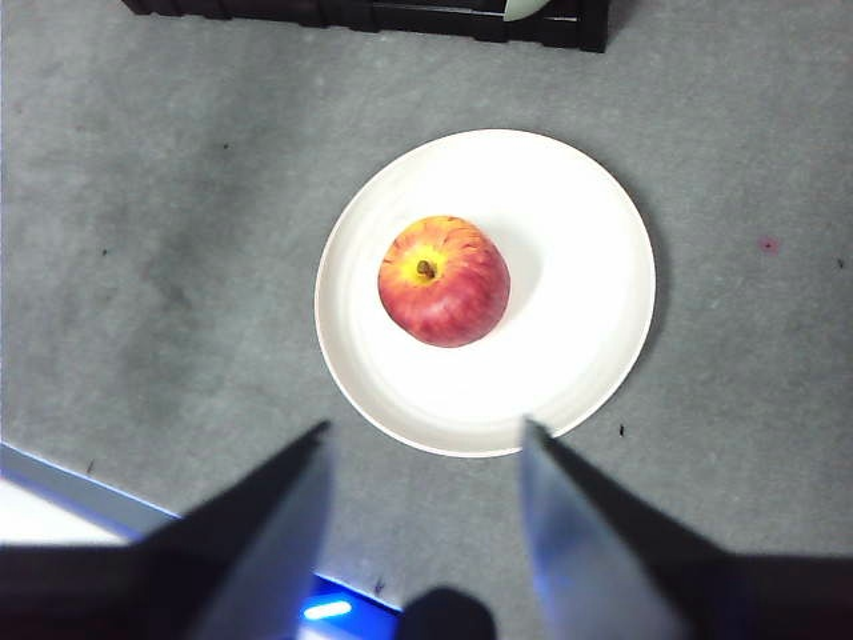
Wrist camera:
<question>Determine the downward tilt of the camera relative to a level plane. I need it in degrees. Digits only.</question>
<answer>68</answer>
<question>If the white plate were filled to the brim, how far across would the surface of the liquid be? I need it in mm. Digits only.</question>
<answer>188</answer>
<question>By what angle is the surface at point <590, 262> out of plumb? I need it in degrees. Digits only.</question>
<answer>66</answer>
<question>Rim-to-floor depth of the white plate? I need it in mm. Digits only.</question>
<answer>24</answer>
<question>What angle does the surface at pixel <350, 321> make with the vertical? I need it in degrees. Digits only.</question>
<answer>63</answer>
